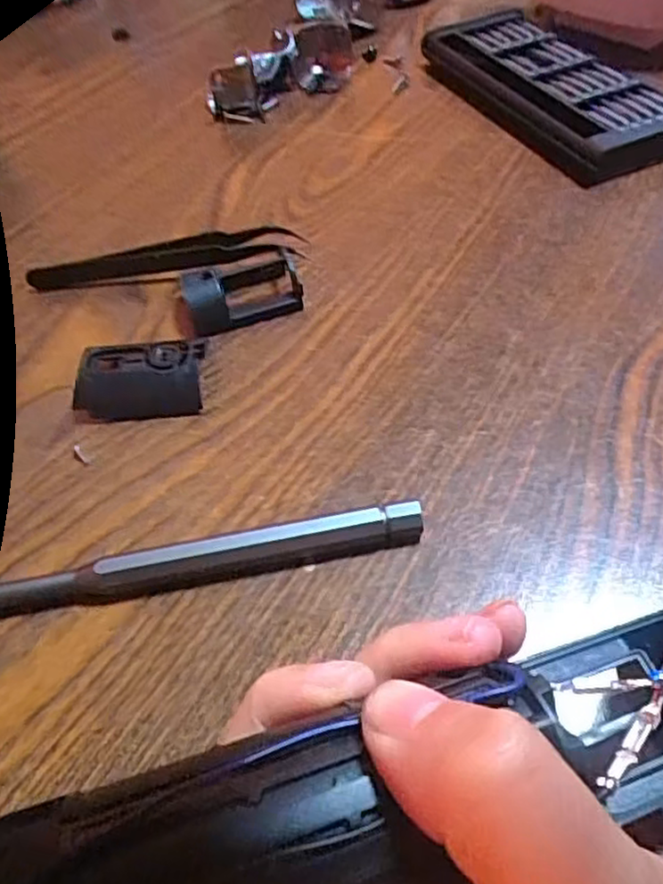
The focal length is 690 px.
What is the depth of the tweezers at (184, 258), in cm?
28.2
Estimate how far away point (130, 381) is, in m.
0.233
